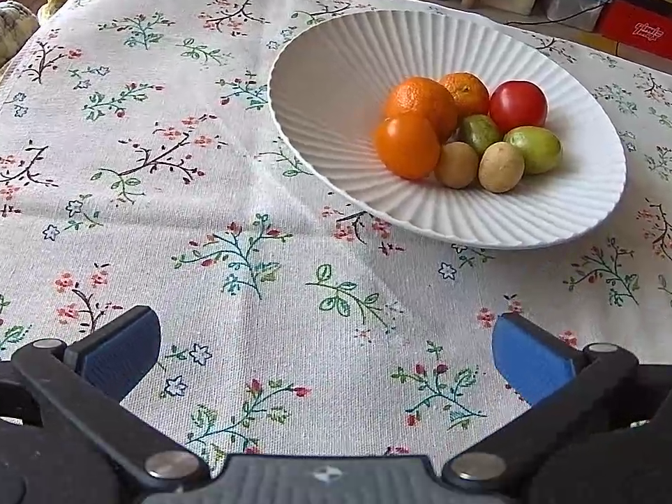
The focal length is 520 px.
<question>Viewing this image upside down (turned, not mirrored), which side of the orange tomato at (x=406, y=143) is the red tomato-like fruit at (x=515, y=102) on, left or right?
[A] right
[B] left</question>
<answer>B</answer>
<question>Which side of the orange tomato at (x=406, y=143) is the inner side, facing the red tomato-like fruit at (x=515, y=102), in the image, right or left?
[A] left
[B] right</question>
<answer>B</answer>
